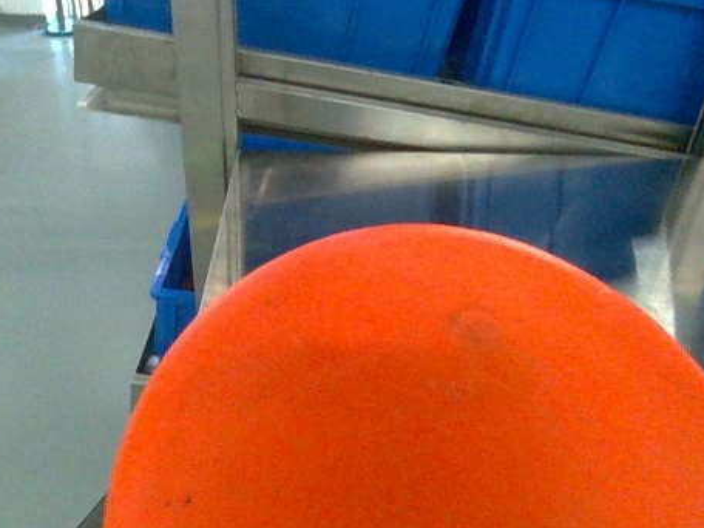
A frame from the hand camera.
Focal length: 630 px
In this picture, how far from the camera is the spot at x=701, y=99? approx. 81.6 cm
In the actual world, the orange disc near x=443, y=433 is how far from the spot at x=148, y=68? approx. 72.6 cm
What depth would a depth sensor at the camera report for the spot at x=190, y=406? approx. 7.0 cm
